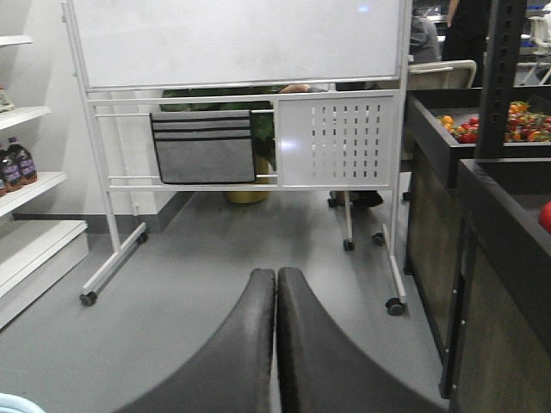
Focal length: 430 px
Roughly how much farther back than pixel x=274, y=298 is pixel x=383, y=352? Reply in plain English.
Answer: Roughly 131 centimeters farther from the camera.
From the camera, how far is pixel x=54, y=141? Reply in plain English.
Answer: Looks like 219 centimeters.
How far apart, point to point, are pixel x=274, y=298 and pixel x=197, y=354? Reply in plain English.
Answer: Estimated: 3 centimeters.
